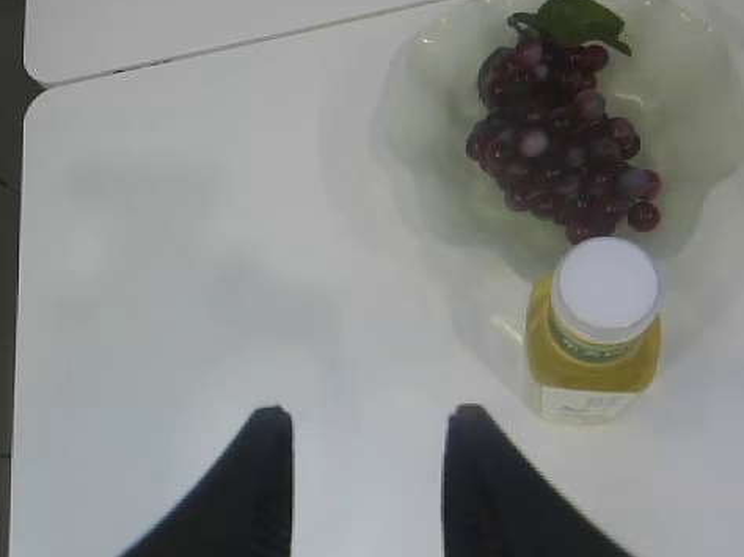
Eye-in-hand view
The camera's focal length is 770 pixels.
You're trying to reach the grape at [642, 218]. Move left or right?

right

Estimate how much forward motion is left before the fingertips draw even with the grape at [642, 218]. Give it in cm. Leave out the unit.

34.6

how far do I still have to push forward to be even with the bottle
Give it in cm. Leave out the unit.

17.0

